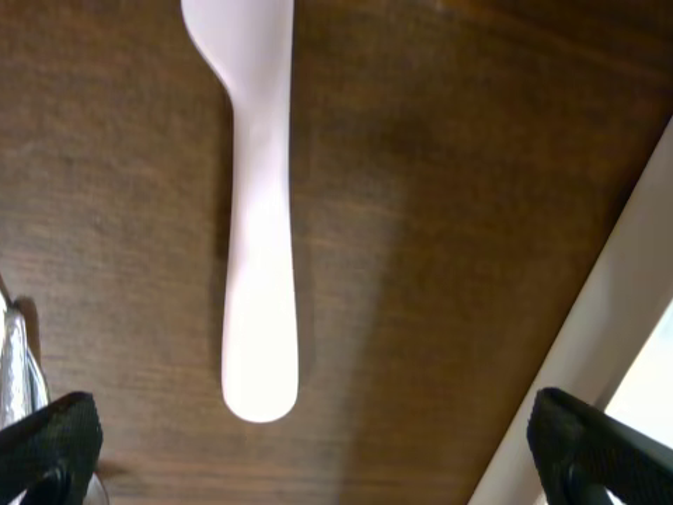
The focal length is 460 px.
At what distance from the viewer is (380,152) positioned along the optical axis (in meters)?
0.112

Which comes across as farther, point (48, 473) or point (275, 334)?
point (275, 334)

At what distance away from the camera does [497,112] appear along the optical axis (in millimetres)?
112

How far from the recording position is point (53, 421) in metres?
0.078

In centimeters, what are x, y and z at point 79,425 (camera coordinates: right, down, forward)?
(-5.0, 3.4, 8.6)

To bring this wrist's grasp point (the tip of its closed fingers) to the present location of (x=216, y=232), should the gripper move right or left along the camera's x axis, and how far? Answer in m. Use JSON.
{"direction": "left", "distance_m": 0.026}

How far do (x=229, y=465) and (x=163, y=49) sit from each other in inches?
5.15

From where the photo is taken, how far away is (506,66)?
0.351 ft

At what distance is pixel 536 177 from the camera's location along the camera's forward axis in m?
0.120

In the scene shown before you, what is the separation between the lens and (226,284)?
0.405ft

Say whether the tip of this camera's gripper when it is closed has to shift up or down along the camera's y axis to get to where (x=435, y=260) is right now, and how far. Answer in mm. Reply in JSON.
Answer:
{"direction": "up", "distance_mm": 32}

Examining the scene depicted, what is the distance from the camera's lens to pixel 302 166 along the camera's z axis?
112 millimetres

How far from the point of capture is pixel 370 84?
4.13 inches

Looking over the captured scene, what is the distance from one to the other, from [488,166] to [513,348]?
62 mm

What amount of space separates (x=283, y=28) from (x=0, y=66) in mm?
61

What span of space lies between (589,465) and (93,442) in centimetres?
9.4

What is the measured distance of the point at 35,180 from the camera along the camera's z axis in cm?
10.5

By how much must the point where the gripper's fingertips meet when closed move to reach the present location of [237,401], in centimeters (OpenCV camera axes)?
(-2.5, 1.1, 3.9)

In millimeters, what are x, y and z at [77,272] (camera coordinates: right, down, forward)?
(-68, 5, 116)

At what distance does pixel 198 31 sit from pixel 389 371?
108mm

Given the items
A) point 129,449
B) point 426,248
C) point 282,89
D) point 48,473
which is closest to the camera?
point 48,473

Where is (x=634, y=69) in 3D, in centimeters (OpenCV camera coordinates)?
(7.1, -4.4, 11.1)

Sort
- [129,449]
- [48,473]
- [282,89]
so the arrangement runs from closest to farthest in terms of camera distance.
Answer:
1. [48,473]
2. [282,89]
3. [129,449]

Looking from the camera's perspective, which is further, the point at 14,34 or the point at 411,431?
the point at 411,431

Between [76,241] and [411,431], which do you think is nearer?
[76,241]

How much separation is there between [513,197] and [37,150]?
0.388 ft

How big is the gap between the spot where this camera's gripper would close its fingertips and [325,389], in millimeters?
50
